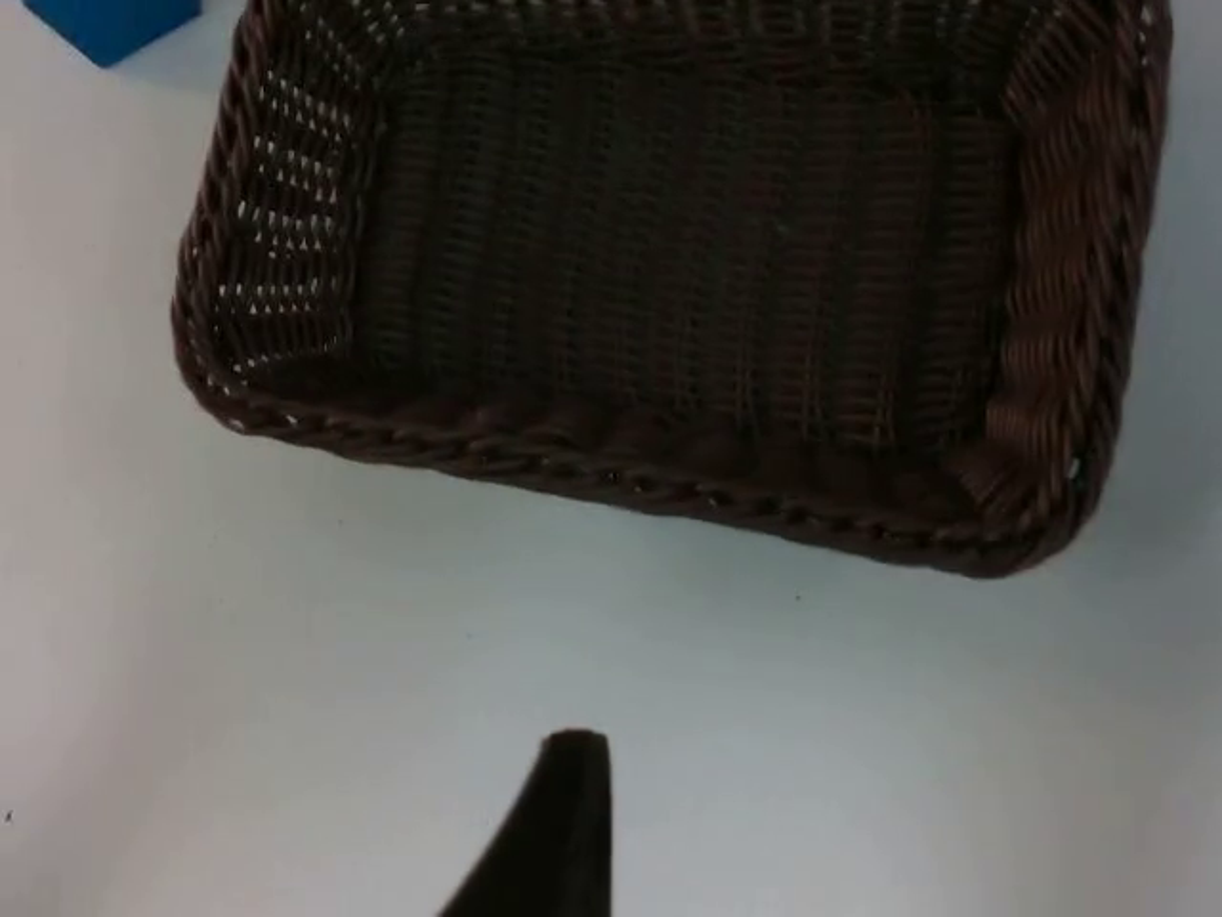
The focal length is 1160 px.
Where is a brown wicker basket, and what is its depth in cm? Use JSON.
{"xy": [770, 266], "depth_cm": 40.3}
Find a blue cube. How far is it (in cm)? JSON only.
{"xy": [107, 29], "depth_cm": 46.6}
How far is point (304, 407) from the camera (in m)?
0.373
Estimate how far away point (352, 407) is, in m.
0.377
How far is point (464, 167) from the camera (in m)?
0.429
